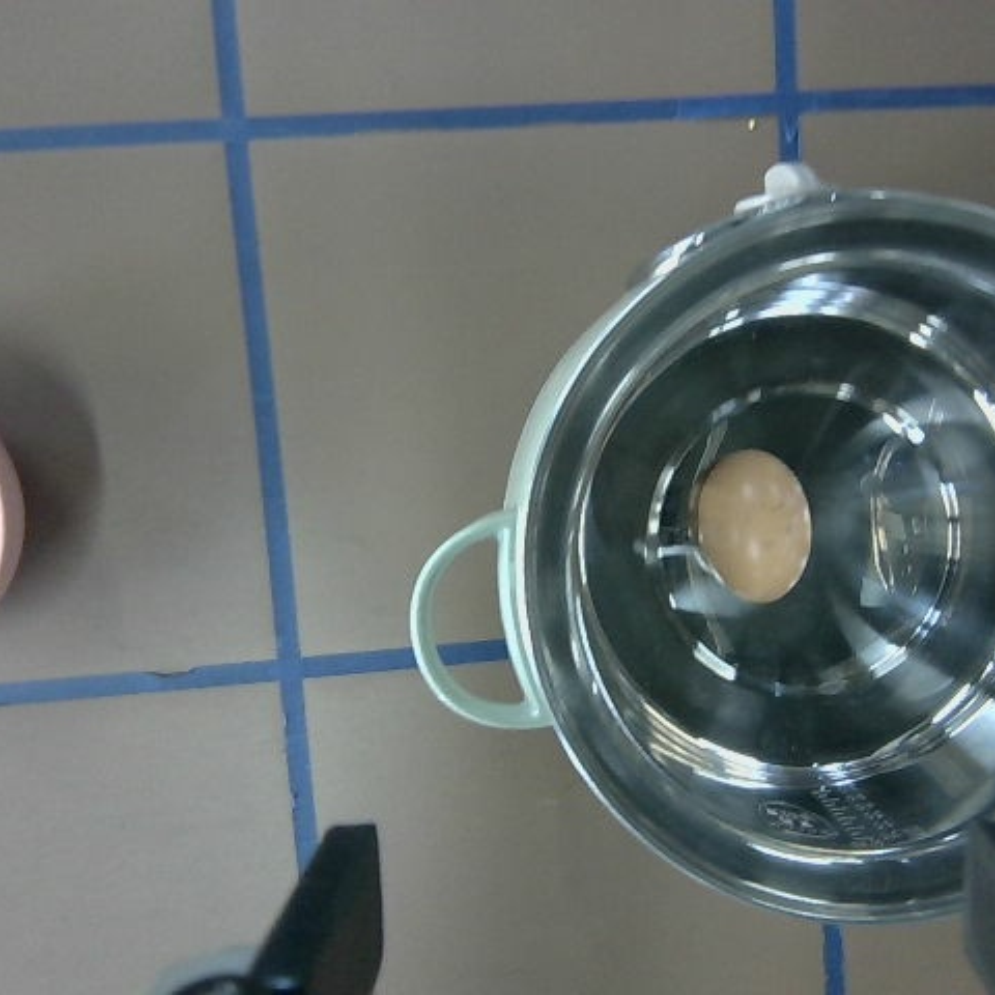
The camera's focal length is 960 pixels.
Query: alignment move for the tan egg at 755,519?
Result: 5.3 cm right, then 2.6 cm up.
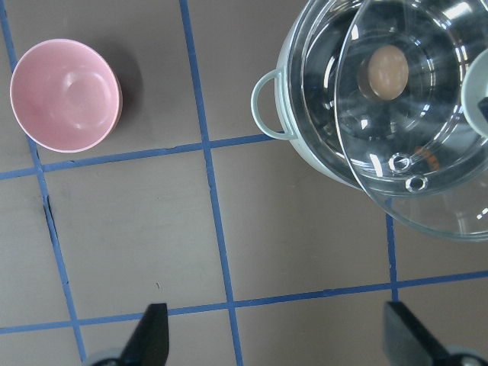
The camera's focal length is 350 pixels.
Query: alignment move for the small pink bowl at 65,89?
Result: 25.0 cm left, then 14.9 cm up.
